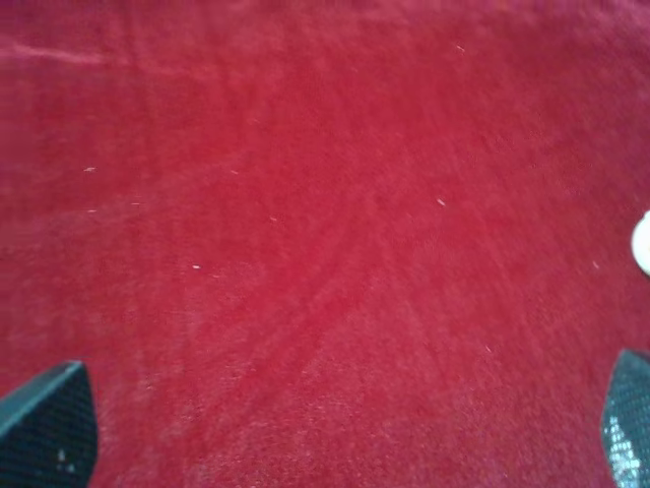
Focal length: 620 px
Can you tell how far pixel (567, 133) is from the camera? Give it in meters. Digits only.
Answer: 0.42
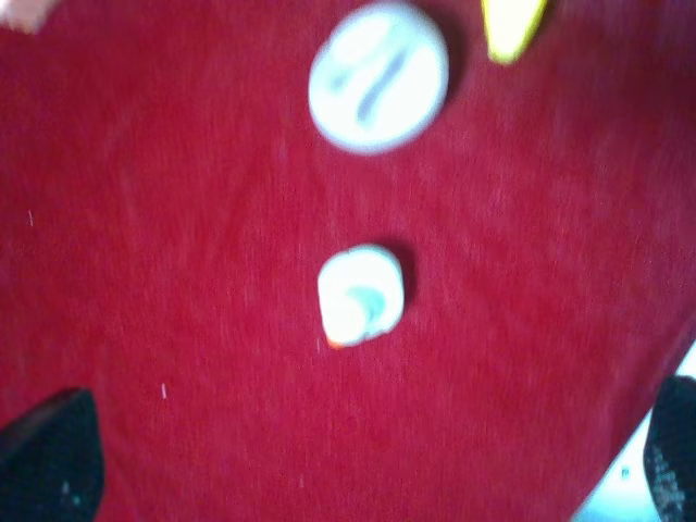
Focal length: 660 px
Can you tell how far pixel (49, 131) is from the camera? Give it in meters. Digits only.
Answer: 0.38
